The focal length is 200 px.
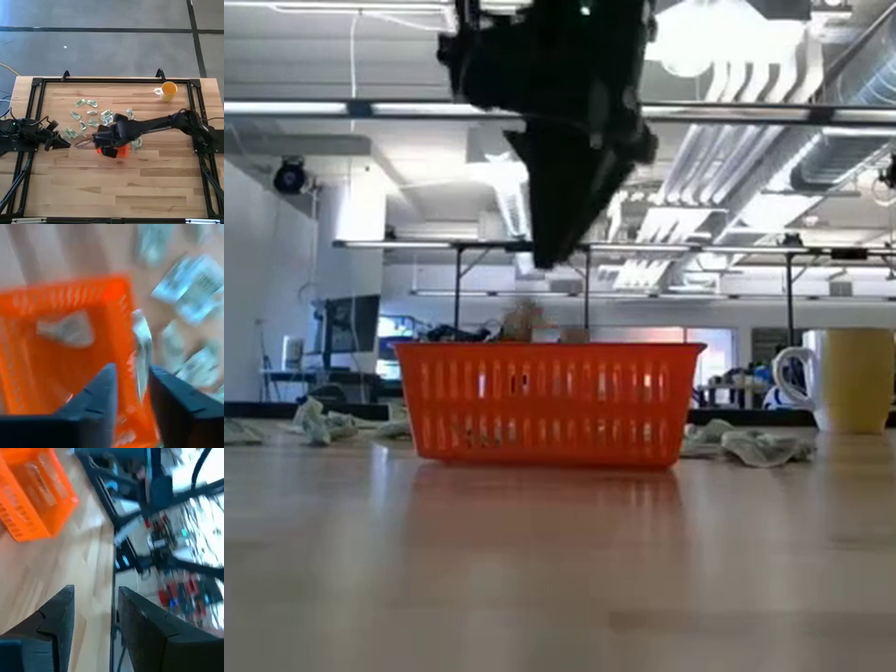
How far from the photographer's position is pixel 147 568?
3.386 ft

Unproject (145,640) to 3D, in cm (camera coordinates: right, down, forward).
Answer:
(1.2, 3.1, 7.9)

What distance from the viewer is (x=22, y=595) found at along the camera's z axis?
0.755 ft

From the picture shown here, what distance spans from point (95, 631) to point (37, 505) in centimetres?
24.9

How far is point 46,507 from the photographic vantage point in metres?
0.338

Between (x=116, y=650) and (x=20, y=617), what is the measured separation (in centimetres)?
27.8

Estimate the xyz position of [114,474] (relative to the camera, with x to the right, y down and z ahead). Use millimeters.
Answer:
(7, -306, 731)

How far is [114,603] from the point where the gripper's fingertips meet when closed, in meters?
0.422

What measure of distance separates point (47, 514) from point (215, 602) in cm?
326.6

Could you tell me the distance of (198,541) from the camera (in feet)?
12.332

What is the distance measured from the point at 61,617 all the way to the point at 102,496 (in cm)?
72.8

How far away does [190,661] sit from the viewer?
55 mm

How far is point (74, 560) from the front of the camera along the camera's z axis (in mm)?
383

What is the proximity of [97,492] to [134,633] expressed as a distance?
0.713m

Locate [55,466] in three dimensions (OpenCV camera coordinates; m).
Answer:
(-0.093, -0.152, 0.319)

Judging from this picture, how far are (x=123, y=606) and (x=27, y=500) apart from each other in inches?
6.46

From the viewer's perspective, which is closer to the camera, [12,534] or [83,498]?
[12,534]

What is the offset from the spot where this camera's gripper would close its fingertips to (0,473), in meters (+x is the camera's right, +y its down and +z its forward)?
(-0.107, -0.109, 0.082)

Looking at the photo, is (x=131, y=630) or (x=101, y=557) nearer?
(x=131, y=630)

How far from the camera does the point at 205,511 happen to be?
3.698 metres

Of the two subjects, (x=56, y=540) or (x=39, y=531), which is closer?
(x=39, y=531)

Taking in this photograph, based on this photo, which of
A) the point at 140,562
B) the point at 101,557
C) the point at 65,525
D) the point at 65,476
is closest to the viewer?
the point at 65,476

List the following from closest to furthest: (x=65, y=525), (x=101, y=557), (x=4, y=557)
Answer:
(x=4, y=557) → (x=65, y=525) → (x=101, y=557)

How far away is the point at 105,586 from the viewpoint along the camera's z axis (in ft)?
1.648

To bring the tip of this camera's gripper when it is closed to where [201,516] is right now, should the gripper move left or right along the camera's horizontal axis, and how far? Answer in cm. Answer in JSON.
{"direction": "right", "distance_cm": 151.1}

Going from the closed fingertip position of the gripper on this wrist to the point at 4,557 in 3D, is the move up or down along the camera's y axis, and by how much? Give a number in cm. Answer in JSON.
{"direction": "up", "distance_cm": 2.3}

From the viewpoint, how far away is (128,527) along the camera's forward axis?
2.682ft
